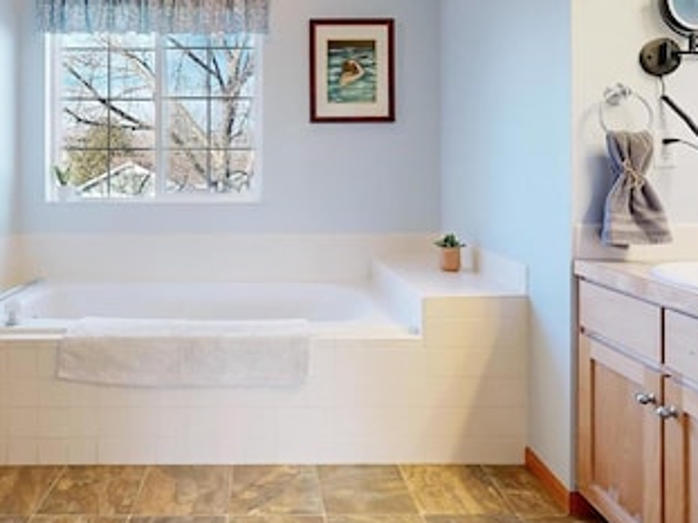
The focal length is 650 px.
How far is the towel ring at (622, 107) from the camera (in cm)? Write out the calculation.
Opposite edges: (597, 114), (653, 115)
Physical size: about 17.3 cm
Apparent size = sqrt((653 - 597)^2 + (115 - 114)^2) = 56 px
Distance = focal length * physical size / apparent size = 650 * 17.3 / 56 = 200.8 cm
